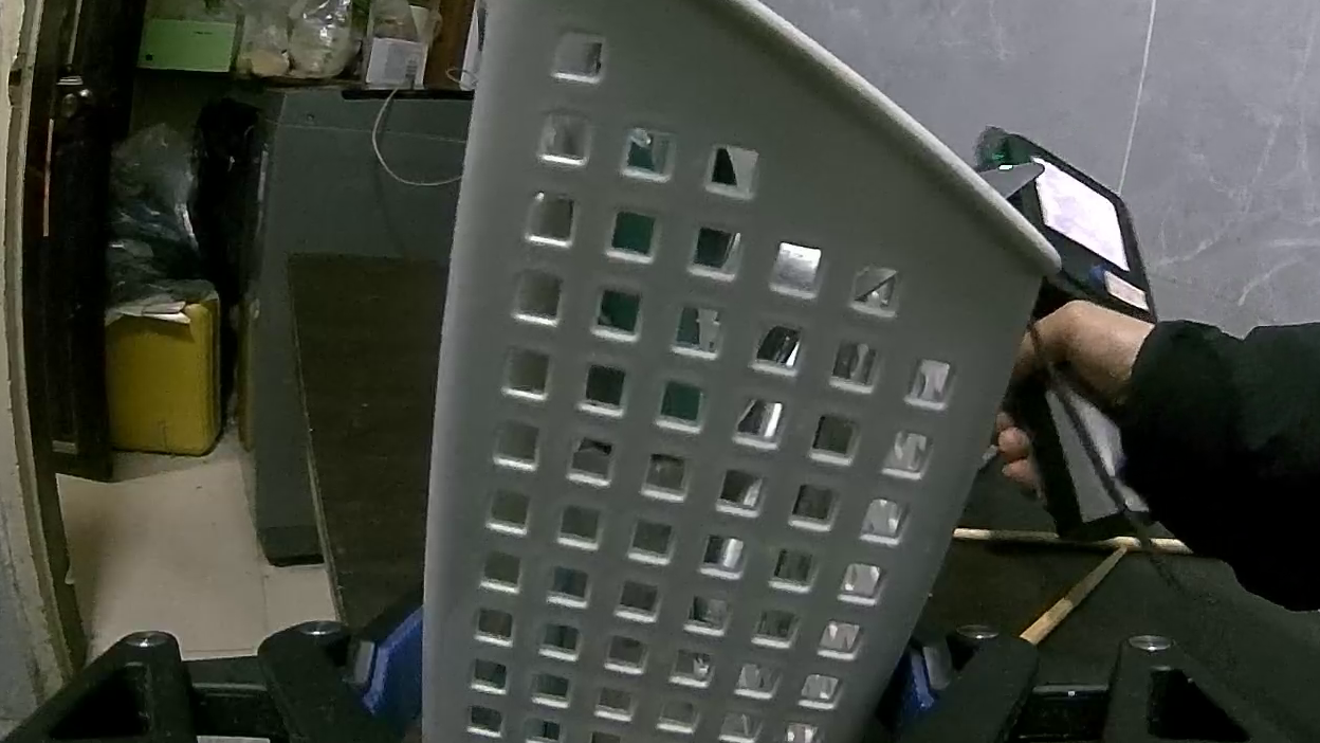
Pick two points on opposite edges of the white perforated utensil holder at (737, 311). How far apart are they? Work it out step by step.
Physical size ≈ 6.9 cm
Edge pixels: (444, 329), (995, 406)
Size in the image = √((995 - 444)² + (406 - 329)²) = 556 px
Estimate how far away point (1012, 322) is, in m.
0.090
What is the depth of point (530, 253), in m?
0.087
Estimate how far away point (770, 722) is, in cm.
10.8
